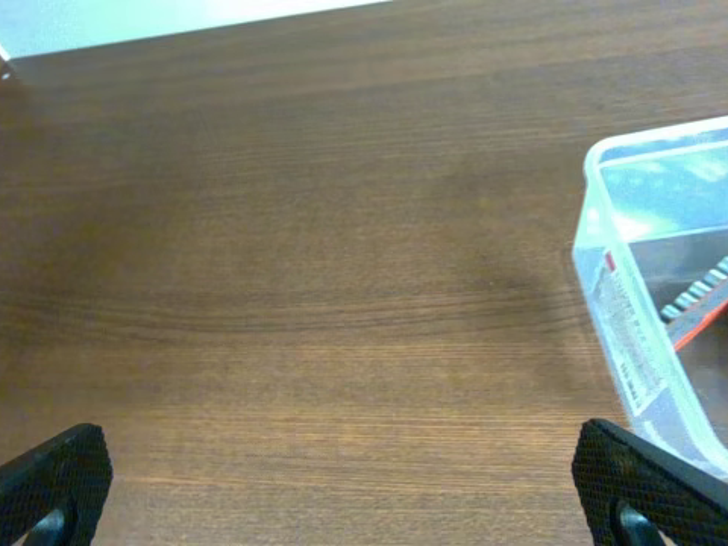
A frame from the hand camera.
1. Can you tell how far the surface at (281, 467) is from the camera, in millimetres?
Approximately 316 millimetres.
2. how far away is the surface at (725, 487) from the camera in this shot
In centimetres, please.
Approximately 6.8 centimetres.
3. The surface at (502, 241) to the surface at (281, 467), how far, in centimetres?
Approximately 22.8 centimetres.
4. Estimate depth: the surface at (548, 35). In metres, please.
Approximately 0.496 metres.
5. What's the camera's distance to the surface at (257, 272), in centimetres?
Approximately 40.0 centimetres.
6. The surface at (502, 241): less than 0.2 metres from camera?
No.
